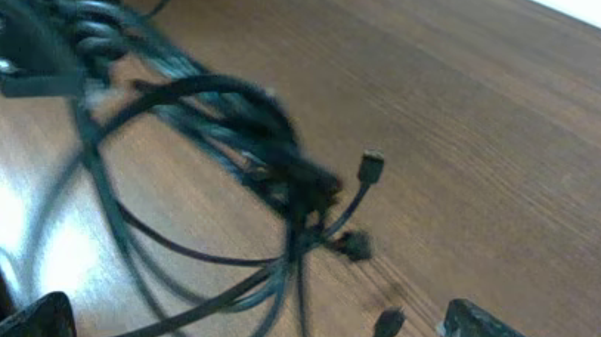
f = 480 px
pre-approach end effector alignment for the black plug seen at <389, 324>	11.7 cm to the right / 26.4 cm down
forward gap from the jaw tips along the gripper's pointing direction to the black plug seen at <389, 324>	26.4 cm
